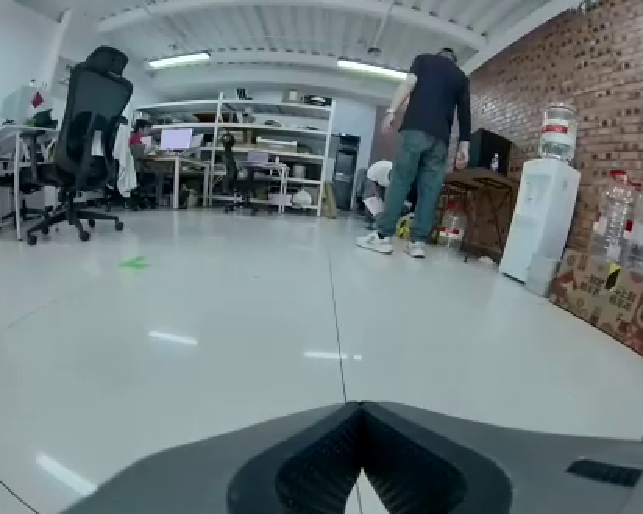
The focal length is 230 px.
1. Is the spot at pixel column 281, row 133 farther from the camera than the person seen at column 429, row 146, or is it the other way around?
The spot at pixel column 281, row 133
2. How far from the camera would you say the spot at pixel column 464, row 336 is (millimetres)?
552 mm
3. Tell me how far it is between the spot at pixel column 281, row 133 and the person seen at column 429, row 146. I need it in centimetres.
330.6 cm
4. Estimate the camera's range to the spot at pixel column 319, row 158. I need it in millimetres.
3985 mm
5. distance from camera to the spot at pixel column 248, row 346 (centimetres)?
45.6 cm
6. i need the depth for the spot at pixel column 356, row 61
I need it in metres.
3.067 m
